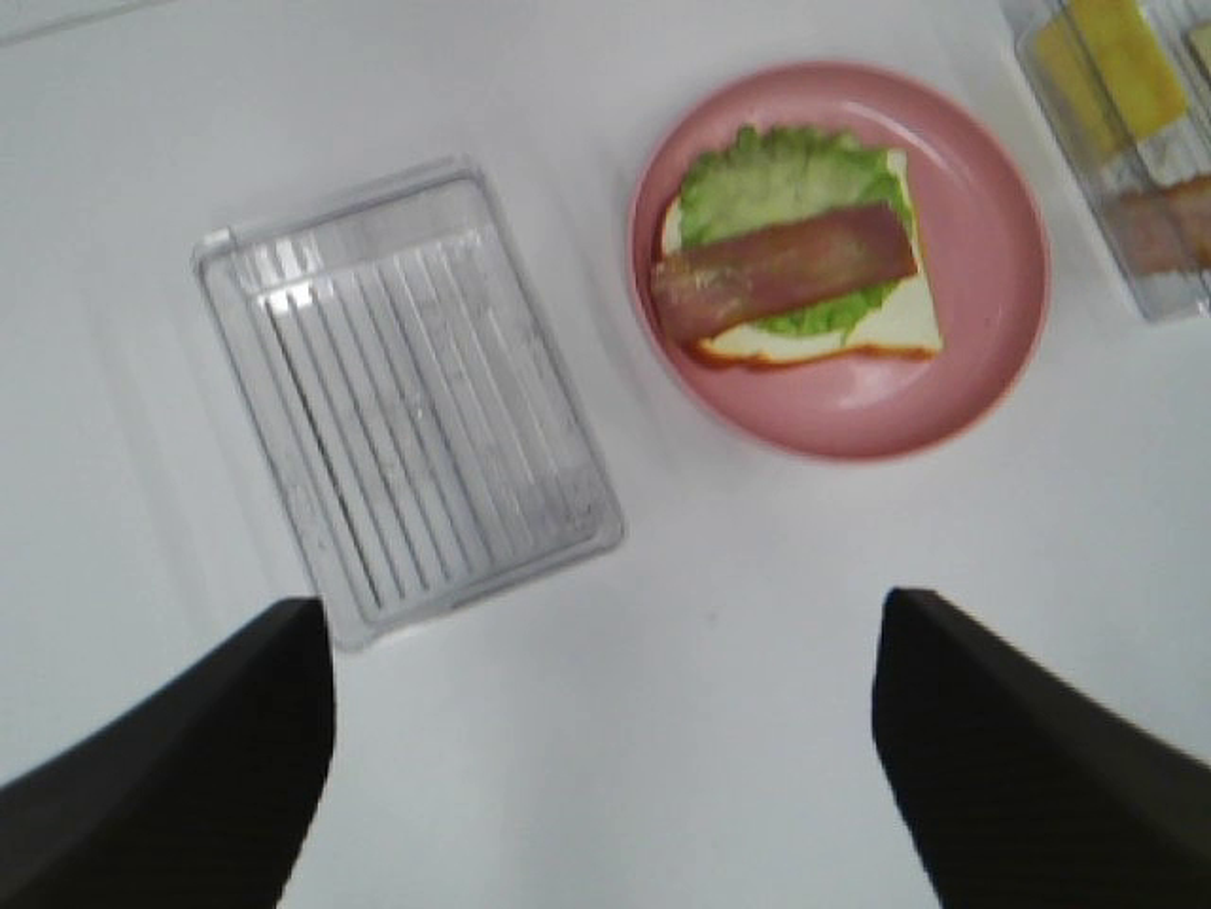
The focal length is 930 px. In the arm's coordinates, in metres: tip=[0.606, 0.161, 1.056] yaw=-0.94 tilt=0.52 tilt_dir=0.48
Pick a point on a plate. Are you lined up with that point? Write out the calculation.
Plate: at (984, 305)
Where the gripper would land: (527, 579)
Offset right in the image: about 0.227 m
Offset up in the image: about 0.140 m
Image right, in the arm's axes = (cos(yaw), sin(yaw)) = (cos(-0.94), sin(-0.94)) = (0.590, -0.808)
Image up, in the arm's axes = (-sin(yaw), cos(yaw)) = (0.808, 0.590)
Move = offset right * image right + offset up * image up = 0.227 * (0.590, -0.808) + 0.140 * (0.808, 0.590) = (0.247, -0.101) m
Goal = tip + move = (0.606, 0.161) + (0.247, -0.101) = (0.853, 0.060) m
Distance to move = sqrt(0.247^2 + (-0.101)^2) = 0.267 m
Lined up (within 0.02 m)? 0.267 >= 0.02, so no
